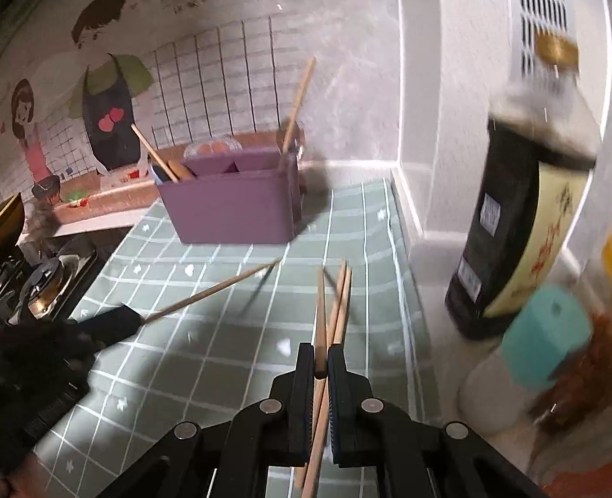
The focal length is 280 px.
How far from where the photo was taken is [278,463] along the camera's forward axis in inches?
2.38

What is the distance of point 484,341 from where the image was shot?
0.699 feet

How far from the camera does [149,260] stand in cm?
36.6

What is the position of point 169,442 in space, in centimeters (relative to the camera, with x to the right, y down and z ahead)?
(-3.8, 5.0, 5.4)

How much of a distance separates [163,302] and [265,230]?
0.156m

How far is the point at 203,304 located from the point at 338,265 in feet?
0.522

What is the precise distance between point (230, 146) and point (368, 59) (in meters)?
0.260

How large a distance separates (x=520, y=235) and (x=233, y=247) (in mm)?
325

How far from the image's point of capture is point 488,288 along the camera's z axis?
0.182 metres

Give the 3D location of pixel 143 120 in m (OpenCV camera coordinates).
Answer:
(-0.303, -0.247, 0.414)

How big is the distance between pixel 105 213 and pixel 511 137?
0.741 metres

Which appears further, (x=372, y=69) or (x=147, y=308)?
(x=372, y=69)

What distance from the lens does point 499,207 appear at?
6.13 inches

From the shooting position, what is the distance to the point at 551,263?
0.158 m

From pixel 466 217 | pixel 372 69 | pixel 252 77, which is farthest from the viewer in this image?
pixel 252 77

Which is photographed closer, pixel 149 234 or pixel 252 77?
pixel 252 77

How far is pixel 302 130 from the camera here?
40.7 centimetres

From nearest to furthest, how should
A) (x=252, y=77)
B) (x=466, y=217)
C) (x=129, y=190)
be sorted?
(x=466, y=217) < (x=252, y=77) < (x=129, y=190)

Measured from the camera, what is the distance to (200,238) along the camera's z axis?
14.74 inches

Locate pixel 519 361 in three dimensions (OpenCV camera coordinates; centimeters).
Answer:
(12.0, 6.0, 11.2)

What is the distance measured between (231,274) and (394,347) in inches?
7.95

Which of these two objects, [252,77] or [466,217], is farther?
[252,77]

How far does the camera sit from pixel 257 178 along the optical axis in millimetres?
299
